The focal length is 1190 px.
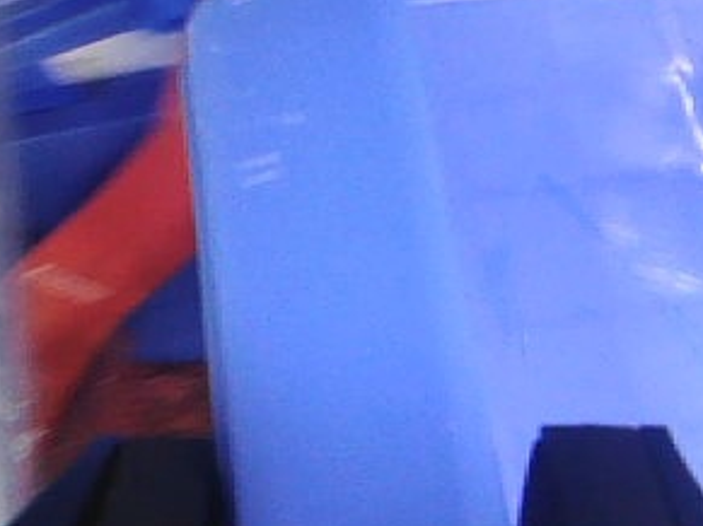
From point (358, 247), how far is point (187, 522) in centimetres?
2.7

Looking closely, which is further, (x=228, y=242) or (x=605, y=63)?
(x=605, y=63)

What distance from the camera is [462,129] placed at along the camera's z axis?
30.3cm

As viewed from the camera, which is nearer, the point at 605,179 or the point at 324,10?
the point at 324,10

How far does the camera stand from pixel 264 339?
10.1 centimetres

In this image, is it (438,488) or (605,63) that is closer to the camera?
(438,488)

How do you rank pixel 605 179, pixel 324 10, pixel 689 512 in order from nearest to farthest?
pixel 689 512 → pixel 324 10 → pixel 605 179

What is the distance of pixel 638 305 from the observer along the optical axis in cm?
28.9

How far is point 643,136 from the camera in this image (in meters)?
0.30

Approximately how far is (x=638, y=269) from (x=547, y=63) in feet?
0.20

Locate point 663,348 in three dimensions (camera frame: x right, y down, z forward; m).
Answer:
(0.073, 0.020, 0.285)

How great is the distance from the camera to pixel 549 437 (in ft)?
0.33

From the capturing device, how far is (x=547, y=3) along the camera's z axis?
12.41 inches

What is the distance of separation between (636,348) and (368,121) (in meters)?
0.19

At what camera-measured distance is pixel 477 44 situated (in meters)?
0.31

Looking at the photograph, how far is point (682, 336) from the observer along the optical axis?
28.6 centimetres

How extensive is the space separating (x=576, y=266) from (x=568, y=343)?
2.0 centimetres

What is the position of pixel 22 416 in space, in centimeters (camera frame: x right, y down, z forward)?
(-10.3, 4.8, 38.3)

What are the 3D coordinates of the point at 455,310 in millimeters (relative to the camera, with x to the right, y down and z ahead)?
(9, 4, 101)

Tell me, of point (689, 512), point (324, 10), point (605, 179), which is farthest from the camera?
point (605, 179)

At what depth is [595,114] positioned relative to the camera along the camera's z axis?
30.6cm

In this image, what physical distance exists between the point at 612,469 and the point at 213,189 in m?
0.04

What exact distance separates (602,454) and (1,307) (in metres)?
0.33
